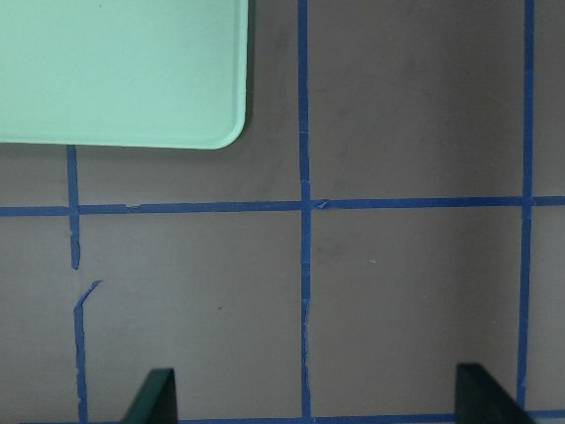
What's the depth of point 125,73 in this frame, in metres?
0.470 metres
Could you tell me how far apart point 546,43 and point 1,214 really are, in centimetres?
60.0 centimetres
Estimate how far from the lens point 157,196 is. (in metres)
0.485 metres
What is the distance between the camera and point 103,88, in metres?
0.470 metres
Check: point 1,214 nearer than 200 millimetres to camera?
no
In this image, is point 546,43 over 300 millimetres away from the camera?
yes
